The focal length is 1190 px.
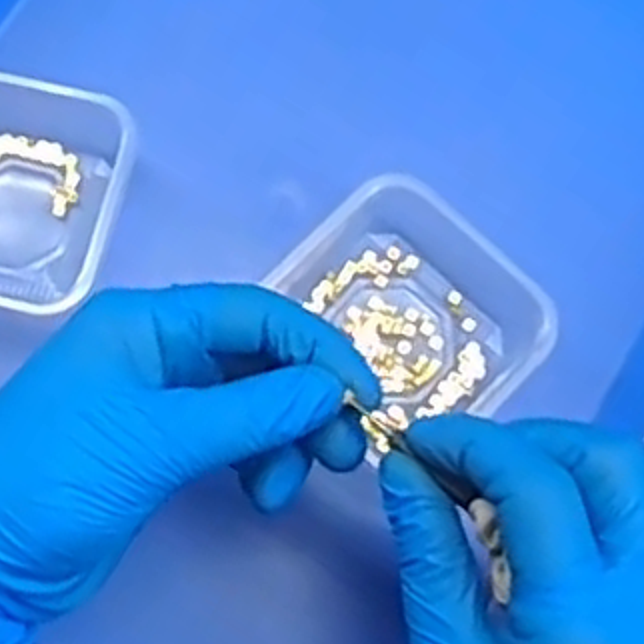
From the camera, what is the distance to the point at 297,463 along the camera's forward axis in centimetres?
32.6

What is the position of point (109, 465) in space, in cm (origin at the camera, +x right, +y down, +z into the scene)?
(-5.2, 3.5, 29.0)

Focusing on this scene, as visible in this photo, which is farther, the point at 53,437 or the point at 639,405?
the point at 639,405

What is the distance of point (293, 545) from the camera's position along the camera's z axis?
1.280 ft

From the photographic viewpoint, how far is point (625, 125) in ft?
1.540

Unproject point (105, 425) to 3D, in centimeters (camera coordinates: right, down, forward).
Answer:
(-5.4, 2.6, 29.1)

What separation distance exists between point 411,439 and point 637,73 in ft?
0.763

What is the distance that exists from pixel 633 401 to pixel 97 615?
185 mm

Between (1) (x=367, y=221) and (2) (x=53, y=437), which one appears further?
(1) (x=367, y=221)

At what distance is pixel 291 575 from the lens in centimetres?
38.9

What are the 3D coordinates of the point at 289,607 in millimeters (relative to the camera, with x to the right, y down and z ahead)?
(-11, 92, 386)

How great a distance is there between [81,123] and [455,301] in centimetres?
14.7

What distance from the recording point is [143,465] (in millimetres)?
292

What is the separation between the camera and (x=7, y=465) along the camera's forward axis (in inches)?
11.44

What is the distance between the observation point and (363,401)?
12.44 inches

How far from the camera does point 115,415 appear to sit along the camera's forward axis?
0.292 meters

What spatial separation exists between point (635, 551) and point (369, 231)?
168mm

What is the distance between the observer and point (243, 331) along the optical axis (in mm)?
314

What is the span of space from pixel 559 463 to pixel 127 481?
0.104 m

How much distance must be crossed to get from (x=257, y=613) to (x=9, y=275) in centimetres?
14.2
